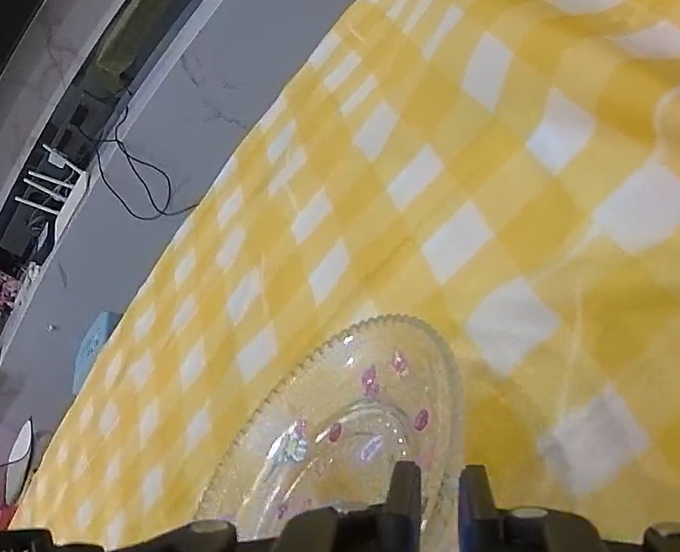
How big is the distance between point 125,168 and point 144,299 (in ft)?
3.957

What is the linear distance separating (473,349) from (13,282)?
2126 millimetres

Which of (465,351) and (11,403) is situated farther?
(11,403)

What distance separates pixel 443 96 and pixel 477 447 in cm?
18.4

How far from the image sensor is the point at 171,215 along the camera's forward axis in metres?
1.756

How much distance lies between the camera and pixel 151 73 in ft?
5.489

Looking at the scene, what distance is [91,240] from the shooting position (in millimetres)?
1735

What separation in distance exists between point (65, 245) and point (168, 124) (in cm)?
45.0

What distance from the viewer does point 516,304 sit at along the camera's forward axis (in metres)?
0.229

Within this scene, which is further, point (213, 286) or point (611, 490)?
point (213, 286)

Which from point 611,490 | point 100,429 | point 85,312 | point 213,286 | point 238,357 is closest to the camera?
point 611,490

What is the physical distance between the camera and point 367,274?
30.8cm

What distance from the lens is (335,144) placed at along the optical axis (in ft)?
1.290

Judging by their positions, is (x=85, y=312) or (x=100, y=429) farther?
(x=85, y=312)

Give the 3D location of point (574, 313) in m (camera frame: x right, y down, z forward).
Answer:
(0.078, 0.012, 0.207)

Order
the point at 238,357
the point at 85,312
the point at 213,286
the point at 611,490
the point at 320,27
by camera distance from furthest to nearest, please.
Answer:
the point at 85,312, the point at 320,27, the point at 213,286, the point at 238,357, the point at 611,490

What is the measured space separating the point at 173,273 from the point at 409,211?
0.278m

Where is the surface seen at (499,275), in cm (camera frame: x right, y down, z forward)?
(6.0, 0.0, 24.2)

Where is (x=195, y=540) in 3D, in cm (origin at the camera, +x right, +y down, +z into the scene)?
(-2.1, 3.7, 8.6)

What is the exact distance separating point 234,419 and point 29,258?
6.159 feet

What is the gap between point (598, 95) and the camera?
23.0 centimetres

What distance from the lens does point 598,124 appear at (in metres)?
0.231

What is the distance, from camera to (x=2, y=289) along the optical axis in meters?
2.024
